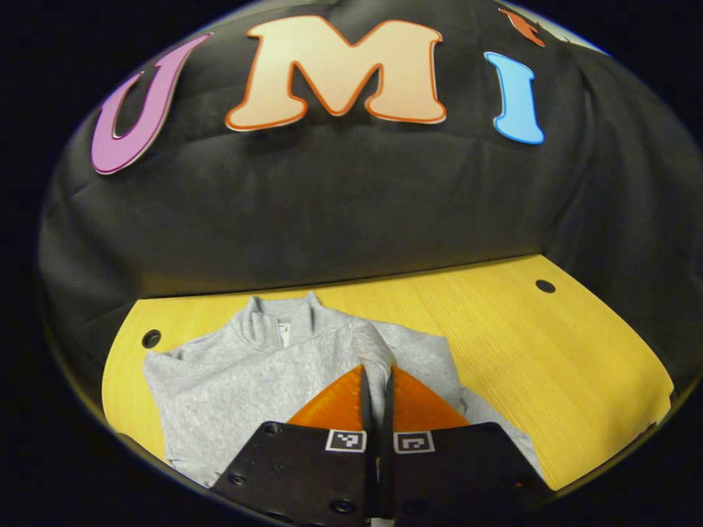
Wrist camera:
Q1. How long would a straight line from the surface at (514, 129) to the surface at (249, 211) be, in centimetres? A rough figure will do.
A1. 50 cm

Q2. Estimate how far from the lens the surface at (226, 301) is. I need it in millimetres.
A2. 406 mm

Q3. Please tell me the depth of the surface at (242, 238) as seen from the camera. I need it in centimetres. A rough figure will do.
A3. 35 cm

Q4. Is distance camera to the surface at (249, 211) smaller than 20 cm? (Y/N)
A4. N

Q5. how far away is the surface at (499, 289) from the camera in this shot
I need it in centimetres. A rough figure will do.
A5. 40 cm

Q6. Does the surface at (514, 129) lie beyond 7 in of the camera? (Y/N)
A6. Y

